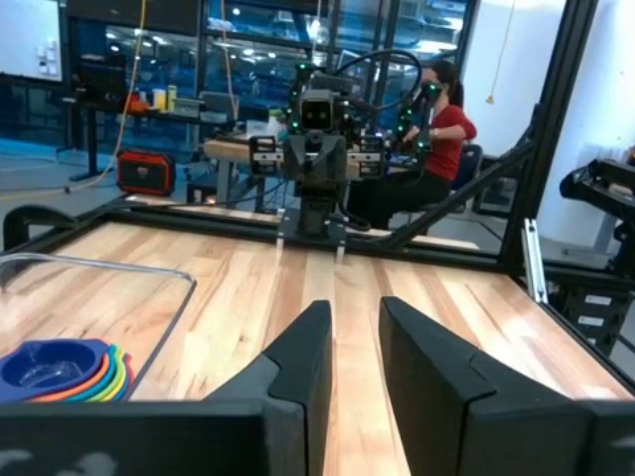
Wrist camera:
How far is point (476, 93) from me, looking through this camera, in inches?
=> About 160.4 in
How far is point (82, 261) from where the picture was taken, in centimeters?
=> About 58.0 cm
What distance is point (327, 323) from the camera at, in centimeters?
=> About 9.0 cm
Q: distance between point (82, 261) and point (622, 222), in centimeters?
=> About 91.6 cm
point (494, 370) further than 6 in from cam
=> No
